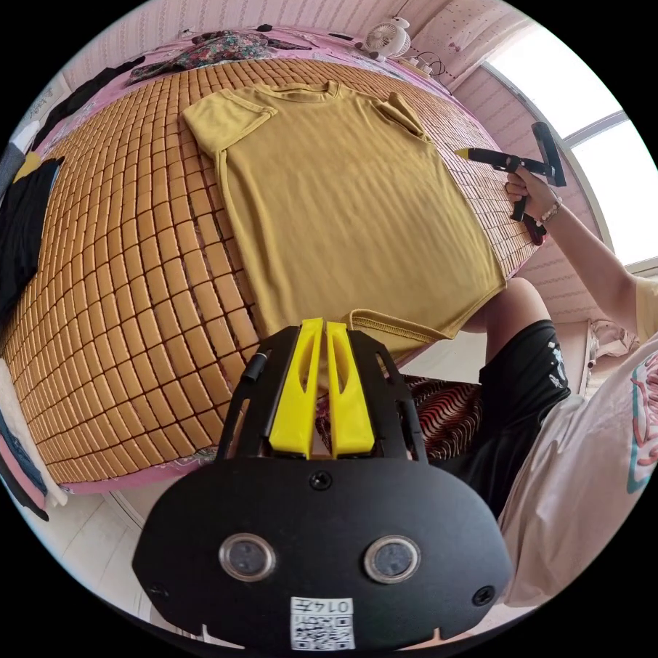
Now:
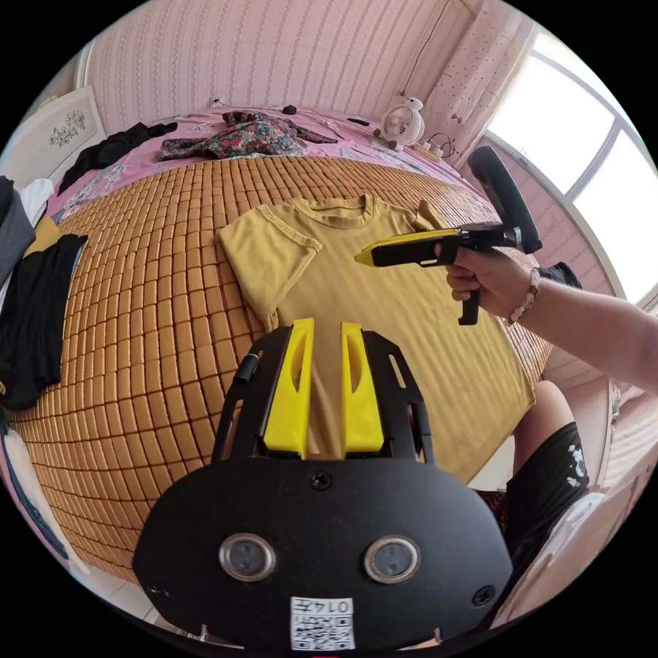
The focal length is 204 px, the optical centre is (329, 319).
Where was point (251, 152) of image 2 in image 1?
[219, 60]
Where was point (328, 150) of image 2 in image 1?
[299, 54]
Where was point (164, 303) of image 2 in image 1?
[130, 168]
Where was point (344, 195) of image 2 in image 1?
[308, 82]
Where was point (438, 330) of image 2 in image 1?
[392, 181]
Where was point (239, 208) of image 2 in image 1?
[202, 96]
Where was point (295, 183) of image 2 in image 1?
[260, 76]
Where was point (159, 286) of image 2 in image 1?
[127, 159]
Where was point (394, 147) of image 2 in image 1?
[375, 57]
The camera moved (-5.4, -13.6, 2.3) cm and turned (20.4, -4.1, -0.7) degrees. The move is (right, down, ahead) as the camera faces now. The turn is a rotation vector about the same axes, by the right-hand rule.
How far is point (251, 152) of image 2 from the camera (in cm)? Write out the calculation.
In image 1: (219, 60)
Lens distortion: too large to triangulate
Depth by eye ≈ 46.6 cm
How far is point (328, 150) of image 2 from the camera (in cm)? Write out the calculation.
In image 1: (299, 54)
Lens distortion: too large to triangulate
Depth by eye ≈ 58.6 cm
